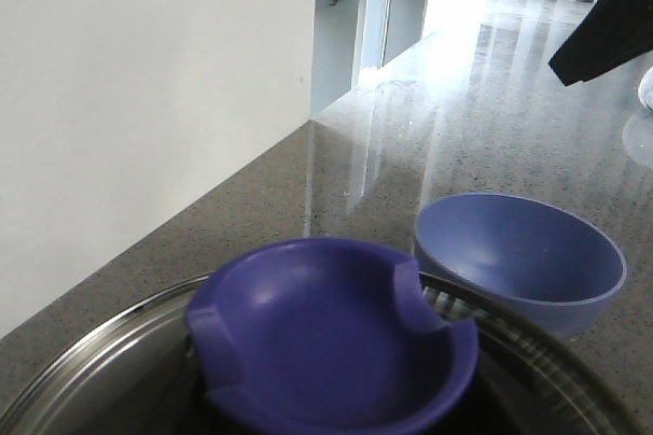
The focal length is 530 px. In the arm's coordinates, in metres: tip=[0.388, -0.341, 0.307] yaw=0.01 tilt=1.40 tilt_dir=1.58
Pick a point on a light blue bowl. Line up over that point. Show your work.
Light blue bowl: at (520, 251)
Where the gripper would land: (327, 372)
Error right in the picture ≈ 0.171 m
Error up in the picture ≈ 0.298 m
Picture right, in the arm's axes = (cos(yaw), sin(yaw)) = (cos(0.01), sin(0.01)) = (1.000, 0.010)
Picture up, in the arm's axes = (-sin(yaw), cos(yaw)) = (-0.010, 1.000)
Move = error right × picture right + error up × picture up = 0.171 × (1.000, 0.010) + 0.298 × (-0.010, 1.000) = (0.168, 0.300) m
New position = tip + move = (0.388, -0.341) + (0.168, 0.300) = (0.556, -0.041) m
Length of the move = √(0.168² + 0.300²) = 0.344 m
Already lined up (within 0.02 m)? 0.344 ≥ 0.02, so no
